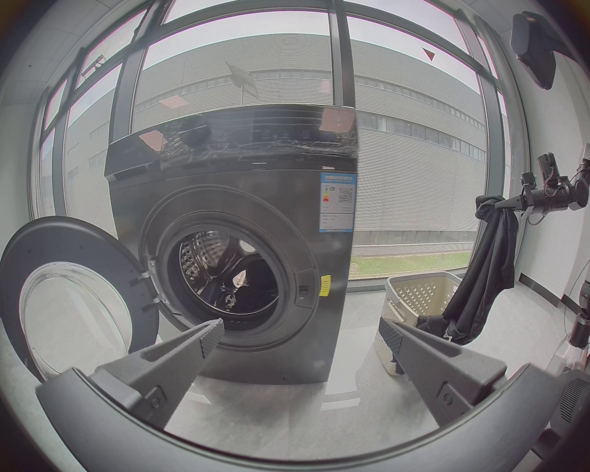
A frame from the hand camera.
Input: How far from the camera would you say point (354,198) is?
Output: Roughly 29.8cm.
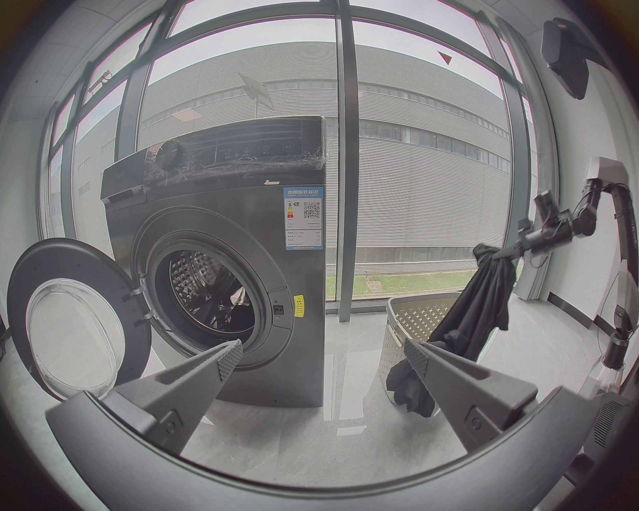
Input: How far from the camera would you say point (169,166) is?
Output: Roughly 24.3cm.
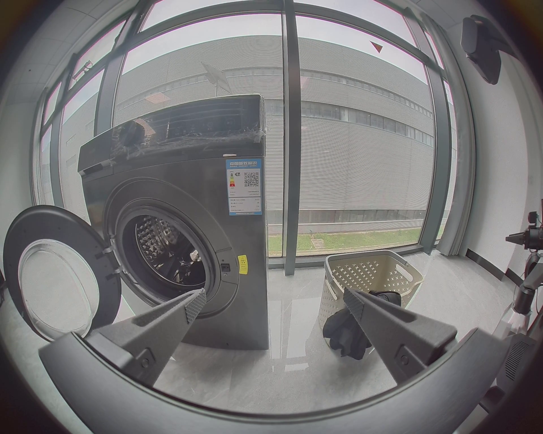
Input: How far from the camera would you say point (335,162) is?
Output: Roughly 90.2cm.
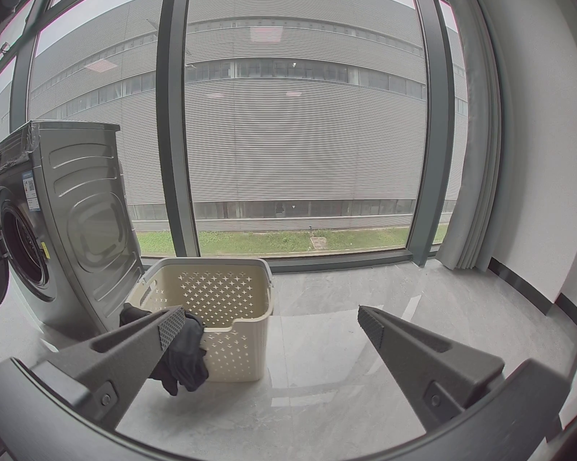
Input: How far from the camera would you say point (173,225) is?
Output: Roughly 82.3cm.
